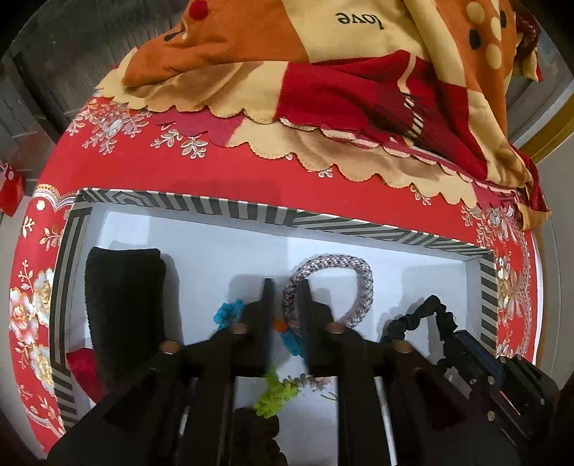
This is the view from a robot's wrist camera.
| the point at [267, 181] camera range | 0.160 metres |
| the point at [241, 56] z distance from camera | 0.164 metres |
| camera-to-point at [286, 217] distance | 0.118 metres |
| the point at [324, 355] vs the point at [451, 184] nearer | The point at [324, 355] |
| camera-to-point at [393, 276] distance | 0.145 metres |
